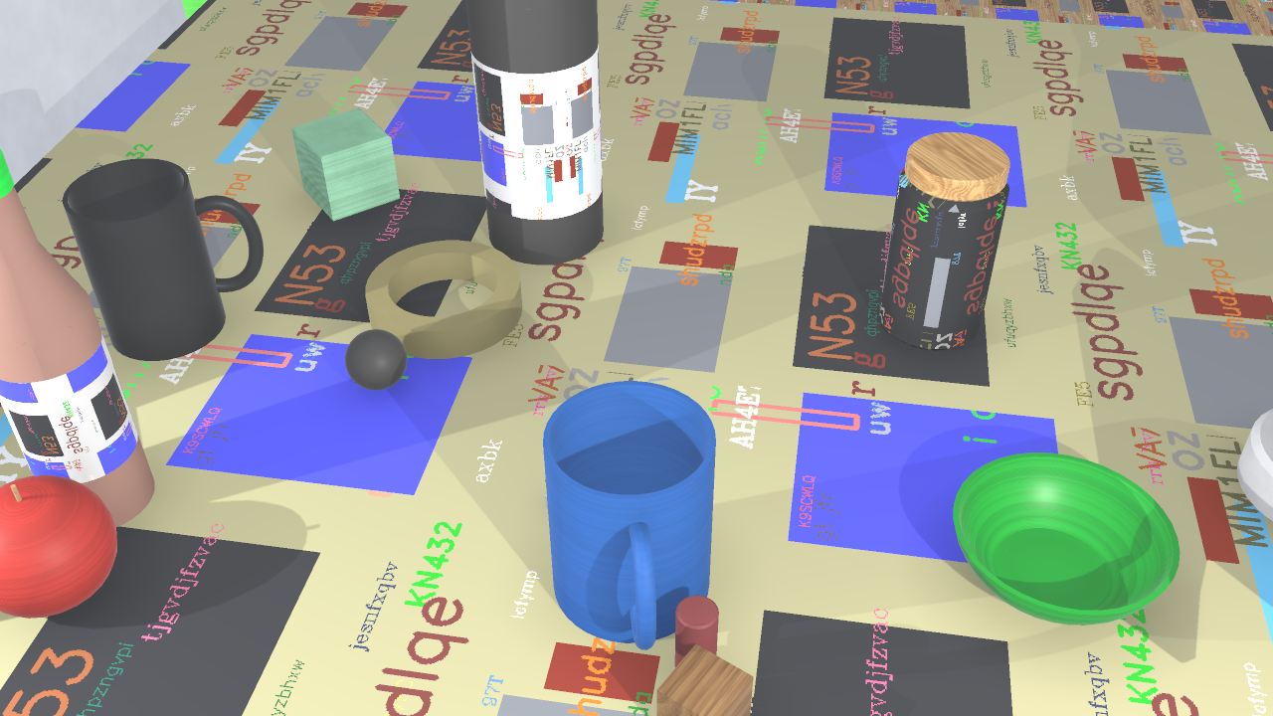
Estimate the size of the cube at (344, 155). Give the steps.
Actual size ≈ 7.9 cm
Endpoints: (332, 115), (361, 211)
Apparent size = sqrt((361 - 332)^2 + (211 - 115)^2) = 100 px
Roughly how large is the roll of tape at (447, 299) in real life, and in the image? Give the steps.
Actual size ≈ 10.5 cm
Endpoints: (368, 309), (521, 290)
Apparent size = sqrt((521 - 368)^2 + (309 - 290)^2) = 154 px
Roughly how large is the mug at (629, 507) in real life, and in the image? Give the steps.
Actual size ≈ 13.8 cm
Endpoints: (629, 381), (629, 642)
Apparent size = 642 - 381 = 261 px
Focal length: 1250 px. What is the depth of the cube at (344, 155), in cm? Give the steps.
Depth = focal length * actual size / apparent size = 1250 * 7.9 / 100 = 98.8 cm
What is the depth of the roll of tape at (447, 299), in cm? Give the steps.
Depth = focal length * actual size / apparent size = 1250 * 10.5 / 154 = 85.2 cm
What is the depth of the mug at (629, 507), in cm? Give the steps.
Depth = focal length * actual size / apparent size = 1250 * 13.8 / 261 = 66.1 cm
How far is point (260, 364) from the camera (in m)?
0.843
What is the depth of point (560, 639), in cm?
66.5
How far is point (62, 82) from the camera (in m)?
1.208
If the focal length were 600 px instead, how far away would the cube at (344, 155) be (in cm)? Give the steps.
Depth = focal length * actual size / apparent size = 600 * 7.9 / 100 = 47.4 cm
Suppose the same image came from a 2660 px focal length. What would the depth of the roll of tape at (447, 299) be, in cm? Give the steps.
Depth = focal length * actual size / apparent size = 2660 * 10.5 / 154 = 181.4 cm
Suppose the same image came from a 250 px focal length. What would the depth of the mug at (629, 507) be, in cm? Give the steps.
Depth = focal length * actual size / apparent size = 250 * 13.8 / 261 = 13.2 cm
